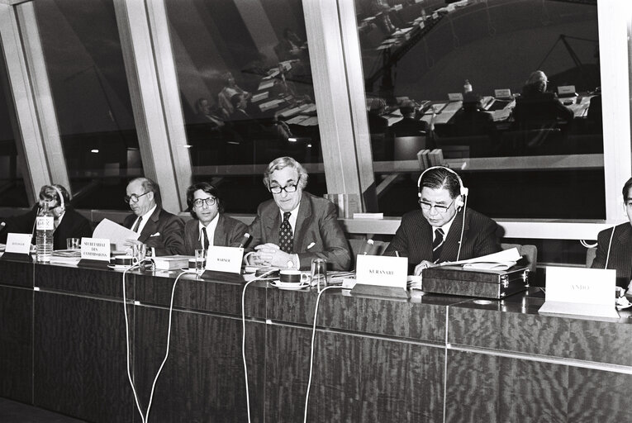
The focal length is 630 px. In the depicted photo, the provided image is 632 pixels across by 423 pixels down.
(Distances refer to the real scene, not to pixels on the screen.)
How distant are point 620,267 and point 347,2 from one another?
247cm

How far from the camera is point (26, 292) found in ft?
10.0

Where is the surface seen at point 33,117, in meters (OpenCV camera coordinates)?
(-2.69, -0.89, 6.05)

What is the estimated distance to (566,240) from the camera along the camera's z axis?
3457mm

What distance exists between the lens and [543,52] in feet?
11.5

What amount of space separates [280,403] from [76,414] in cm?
115

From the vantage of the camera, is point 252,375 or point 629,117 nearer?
point 252,375

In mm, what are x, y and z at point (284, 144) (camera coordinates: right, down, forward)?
(-228, -483, 4609)

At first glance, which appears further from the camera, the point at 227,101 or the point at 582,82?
the point at 227,101

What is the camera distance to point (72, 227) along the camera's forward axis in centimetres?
445

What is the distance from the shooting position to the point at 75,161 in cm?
601

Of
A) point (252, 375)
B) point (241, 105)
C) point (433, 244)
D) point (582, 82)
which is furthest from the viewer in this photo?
point (241, 105)

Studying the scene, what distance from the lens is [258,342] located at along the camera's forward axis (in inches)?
88.4

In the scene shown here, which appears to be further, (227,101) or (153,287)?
(227,101)

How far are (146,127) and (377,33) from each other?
6.96ft

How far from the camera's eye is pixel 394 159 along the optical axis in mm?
4156

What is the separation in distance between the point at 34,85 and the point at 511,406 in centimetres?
559

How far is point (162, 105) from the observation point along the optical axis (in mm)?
5168

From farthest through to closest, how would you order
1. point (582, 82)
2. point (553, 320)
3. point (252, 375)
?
point (582, 82) > point (252, 375) > point (553, 320)

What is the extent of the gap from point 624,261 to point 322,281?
1.17 m

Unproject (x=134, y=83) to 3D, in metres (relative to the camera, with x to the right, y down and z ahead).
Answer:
(-1.47, -1.03, 5.13)

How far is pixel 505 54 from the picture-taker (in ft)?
11.9

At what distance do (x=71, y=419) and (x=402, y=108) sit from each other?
102 inches
